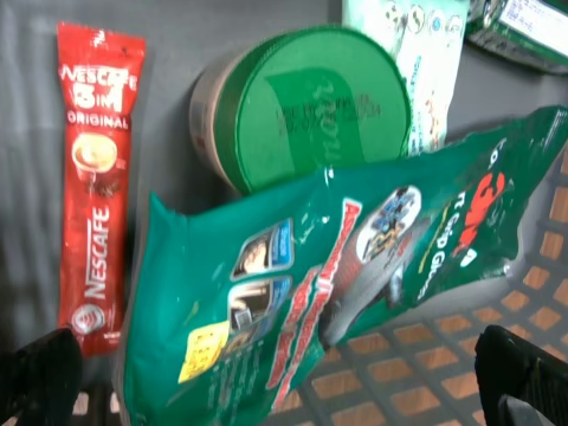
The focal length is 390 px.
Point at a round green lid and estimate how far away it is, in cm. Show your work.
Position in the image: (315, 107)
Opposite edges: (214, 125), (402, 81)
Size in the image = sqrt((402 - 214)^2 + (125 - 81)^2) = 193 px
Physical size: about 6.6 cm
Depth = focal length * physical size / size in the image = 390 * 6.6 / 193 = 13.3 cm
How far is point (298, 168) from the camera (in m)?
0.127
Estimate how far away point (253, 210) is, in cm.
9.3
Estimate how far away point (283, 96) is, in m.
0.120
